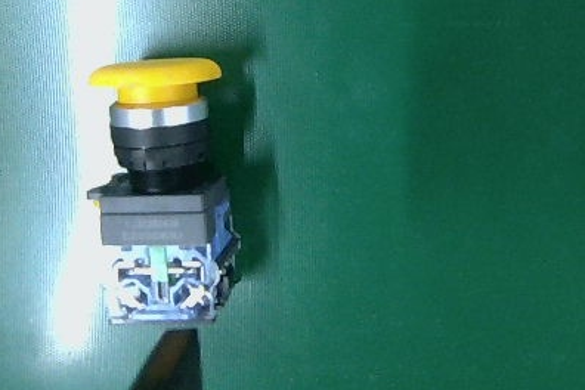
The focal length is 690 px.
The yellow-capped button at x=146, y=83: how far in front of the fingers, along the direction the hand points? Estimated 1.9 in.
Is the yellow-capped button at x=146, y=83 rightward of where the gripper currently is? no
